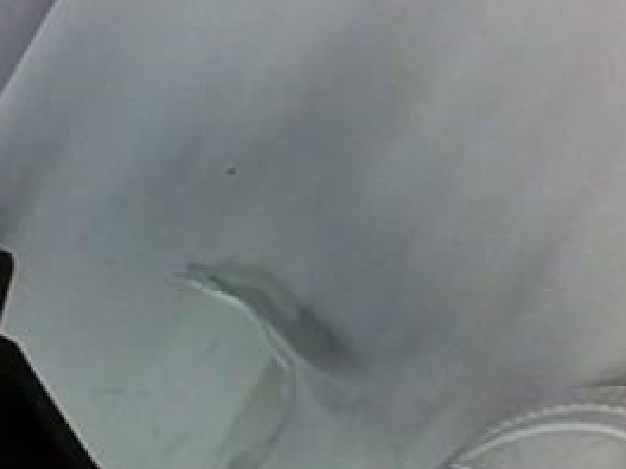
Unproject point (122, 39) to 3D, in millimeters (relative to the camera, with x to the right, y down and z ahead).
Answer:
(-124, -130, 518)

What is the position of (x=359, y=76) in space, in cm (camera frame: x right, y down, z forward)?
(2.0, -6.8, 34.8)

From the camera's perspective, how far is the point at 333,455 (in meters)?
0.282

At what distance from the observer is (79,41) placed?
1.854 ft

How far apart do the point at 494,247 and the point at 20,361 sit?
0.516 ft

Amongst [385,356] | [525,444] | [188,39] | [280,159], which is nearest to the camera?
[525,444]

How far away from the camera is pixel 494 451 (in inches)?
7.88

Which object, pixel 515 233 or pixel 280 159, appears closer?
pixel 515 233

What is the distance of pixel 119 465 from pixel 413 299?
166 millimetres

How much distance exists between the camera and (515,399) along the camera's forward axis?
24.4 centimetres

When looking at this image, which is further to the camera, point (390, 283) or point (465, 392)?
point (390, 283)

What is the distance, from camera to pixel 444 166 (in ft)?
0.980

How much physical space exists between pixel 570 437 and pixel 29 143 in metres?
0.471

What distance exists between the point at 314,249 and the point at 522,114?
0.099 metres

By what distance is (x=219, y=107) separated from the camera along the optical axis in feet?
1.348

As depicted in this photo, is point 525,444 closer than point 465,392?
Yes

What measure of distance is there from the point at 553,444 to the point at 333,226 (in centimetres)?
15.5

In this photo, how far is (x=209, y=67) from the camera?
0.430 metres

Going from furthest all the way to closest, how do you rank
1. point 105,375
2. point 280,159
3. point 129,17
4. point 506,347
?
point 129,17
point 105,375
point 280,159
point 506,347

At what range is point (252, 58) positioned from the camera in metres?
0.408

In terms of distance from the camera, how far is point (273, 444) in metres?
0.302

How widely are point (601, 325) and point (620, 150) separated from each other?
59 mm

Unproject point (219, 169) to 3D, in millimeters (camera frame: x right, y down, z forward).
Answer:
(-45, -31, 390)
